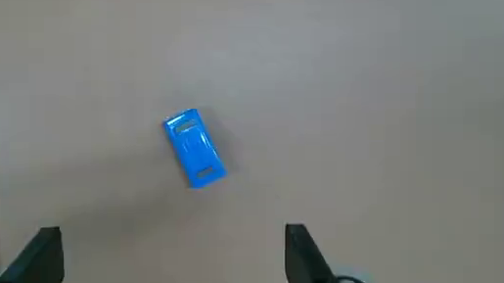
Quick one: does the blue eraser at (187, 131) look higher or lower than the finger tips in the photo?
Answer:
higher
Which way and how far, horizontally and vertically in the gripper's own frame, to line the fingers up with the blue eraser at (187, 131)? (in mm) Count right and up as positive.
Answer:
-8, -42
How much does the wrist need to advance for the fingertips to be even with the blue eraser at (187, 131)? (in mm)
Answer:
383
